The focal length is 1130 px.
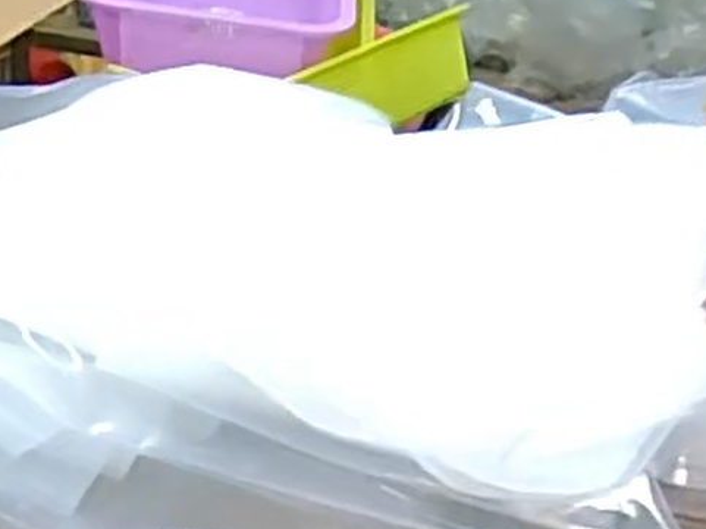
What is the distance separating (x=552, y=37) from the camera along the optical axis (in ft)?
6.478

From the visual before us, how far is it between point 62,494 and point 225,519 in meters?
0.048

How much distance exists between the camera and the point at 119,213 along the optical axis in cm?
43.4

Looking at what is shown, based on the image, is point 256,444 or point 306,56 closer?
point 256,444

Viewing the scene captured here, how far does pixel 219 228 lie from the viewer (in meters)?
0.432

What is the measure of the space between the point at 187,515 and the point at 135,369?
1.85 inches

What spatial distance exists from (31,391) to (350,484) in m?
0.091

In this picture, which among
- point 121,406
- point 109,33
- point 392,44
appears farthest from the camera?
point 392,44

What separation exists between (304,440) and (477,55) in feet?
6.399

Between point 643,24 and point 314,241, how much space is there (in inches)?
67.67

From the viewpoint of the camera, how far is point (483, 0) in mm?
2169

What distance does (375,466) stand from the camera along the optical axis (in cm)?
31.4

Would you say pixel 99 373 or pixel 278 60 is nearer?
pixel 99 373

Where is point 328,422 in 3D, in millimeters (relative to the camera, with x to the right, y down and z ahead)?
(-7, 44, 319)

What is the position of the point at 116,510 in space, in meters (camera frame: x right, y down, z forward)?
(-0.068, 0.070, 0.321)

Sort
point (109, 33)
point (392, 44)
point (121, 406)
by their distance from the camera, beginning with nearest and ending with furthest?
point (121, 406) → point (109, 33) → point (392, 44)

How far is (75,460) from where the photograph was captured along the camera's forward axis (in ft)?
1.055

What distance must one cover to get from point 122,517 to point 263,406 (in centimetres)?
5.2

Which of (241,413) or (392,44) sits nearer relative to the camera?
(241,413)

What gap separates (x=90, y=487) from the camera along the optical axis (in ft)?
1.049

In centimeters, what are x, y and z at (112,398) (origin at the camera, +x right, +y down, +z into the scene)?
(-6.6, 3.7, 30.7)

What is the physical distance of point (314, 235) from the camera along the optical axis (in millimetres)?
434

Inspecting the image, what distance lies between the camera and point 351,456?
31.4 centimetres
